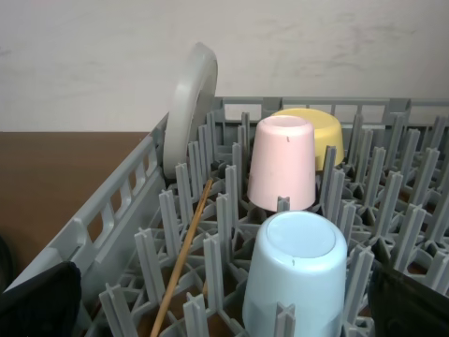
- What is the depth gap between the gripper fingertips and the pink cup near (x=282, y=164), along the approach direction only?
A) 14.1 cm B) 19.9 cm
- B
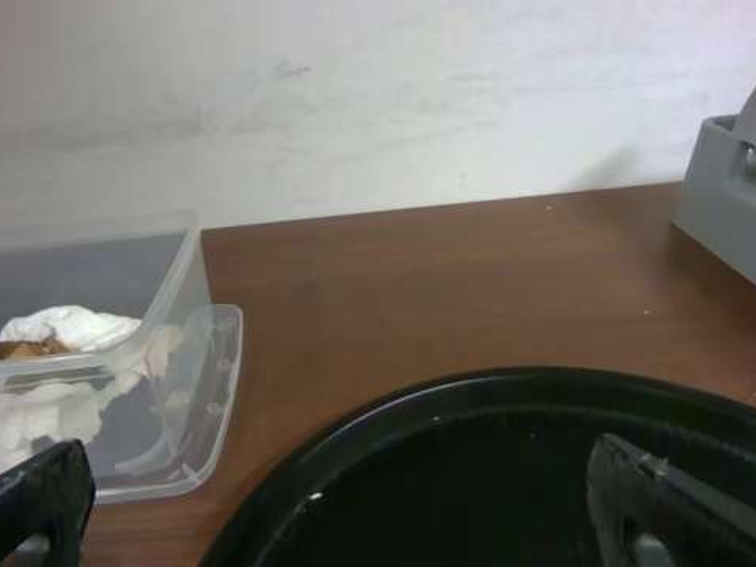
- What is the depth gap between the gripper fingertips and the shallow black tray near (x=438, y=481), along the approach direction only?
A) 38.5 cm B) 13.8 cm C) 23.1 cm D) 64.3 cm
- B
